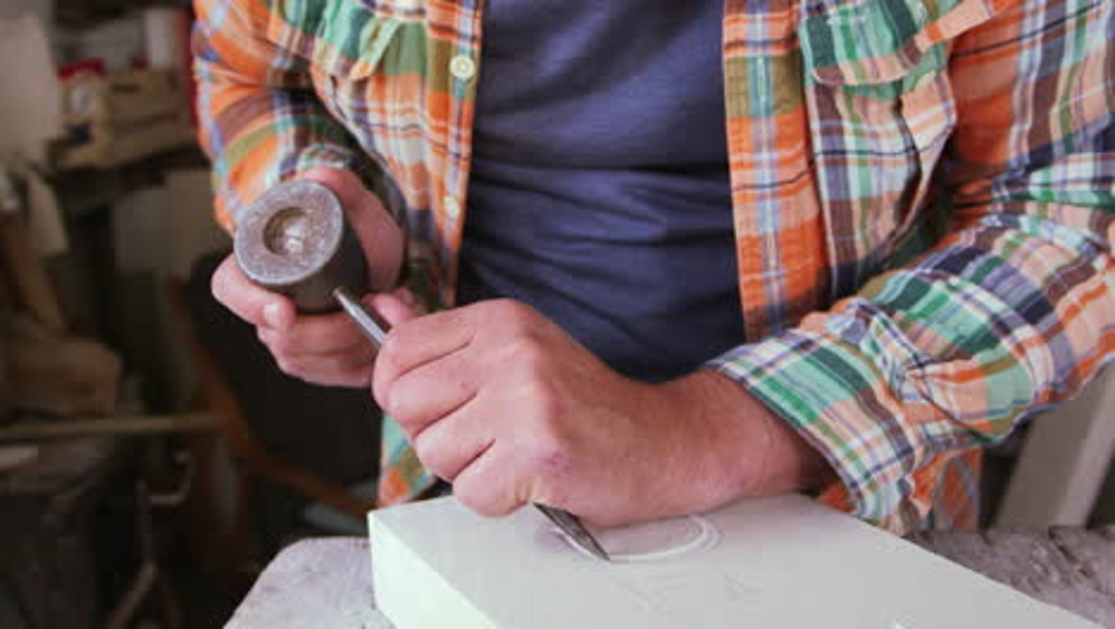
[request] wondering how long the shirt cuff at pixel (854,410) is
[reply] about 0.120 metres
[request] Give me the range from the camera to the shirt cuff at pixel (854,410).
[reply] about 0.709 metres
